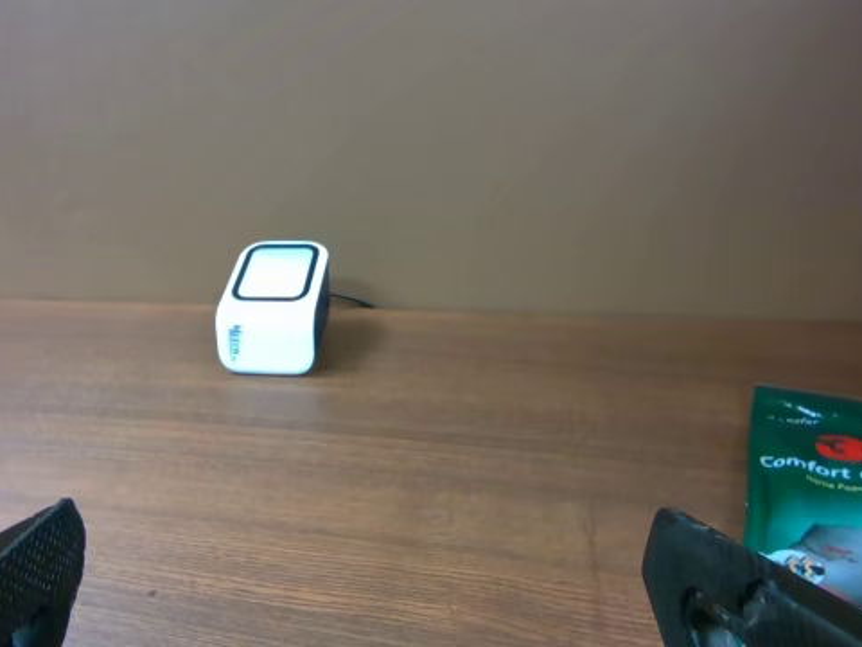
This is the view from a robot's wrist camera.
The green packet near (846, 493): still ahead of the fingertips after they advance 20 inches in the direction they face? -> nope
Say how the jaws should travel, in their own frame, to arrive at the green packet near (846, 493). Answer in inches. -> Shift 11 inches right, 6 inches down and 8 inches forward.
